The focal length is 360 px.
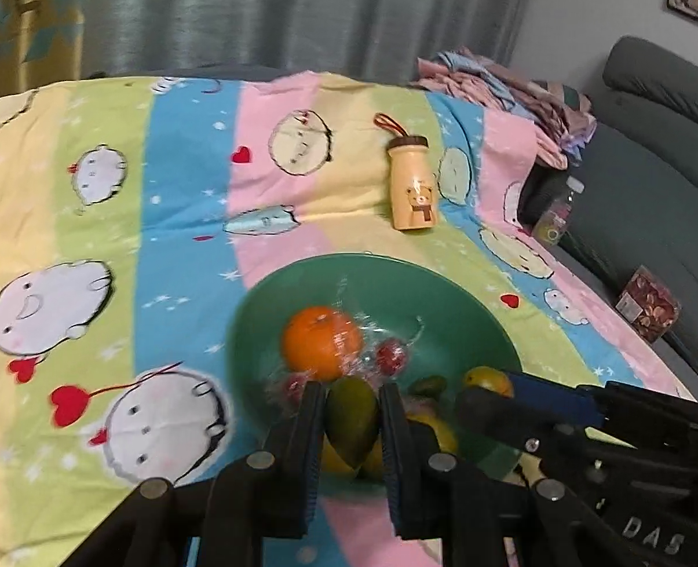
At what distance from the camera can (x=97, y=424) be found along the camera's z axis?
204mm

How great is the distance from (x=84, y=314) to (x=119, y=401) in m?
0.117

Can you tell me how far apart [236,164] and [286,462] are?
16.54 inches

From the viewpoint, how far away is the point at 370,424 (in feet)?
0.349

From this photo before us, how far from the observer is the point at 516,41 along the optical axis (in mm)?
1058

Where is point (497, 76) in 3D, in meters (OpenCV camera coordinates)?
(0.345, -0.494, 0.681)

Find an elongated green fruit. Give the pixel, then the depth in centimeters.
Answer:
(351, 423), 10.6 centimeters

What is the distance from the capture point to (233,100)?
42.3 cm

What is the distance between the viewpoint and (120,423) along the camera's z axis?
0.692ft

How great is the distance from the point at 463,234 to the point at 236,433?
1.532ft

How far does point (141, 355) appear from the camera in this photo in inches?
10.41

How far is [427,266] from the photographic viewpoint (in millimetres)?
454

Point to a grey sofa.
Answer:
(672,186)

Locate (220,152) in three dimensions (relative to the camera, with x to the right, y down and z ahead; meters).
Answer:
(-0.164, -0.170, 0.414)

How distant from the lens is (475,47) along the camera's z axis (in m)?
1.041

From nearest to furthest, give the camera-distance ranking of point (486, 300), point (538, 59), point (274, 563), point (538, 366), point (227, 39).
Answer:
point (274, 563)
point (538, 366)
point (486, 300)
point (227, 39)
point (538, 59)

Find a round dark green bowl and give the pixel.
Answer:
[354,261]

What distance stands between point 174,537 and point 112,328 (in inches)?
11.41

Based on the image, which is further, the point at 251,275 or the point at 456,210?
the point at 456,210

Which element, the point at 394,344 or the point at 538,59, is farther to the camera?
the point at 538,59
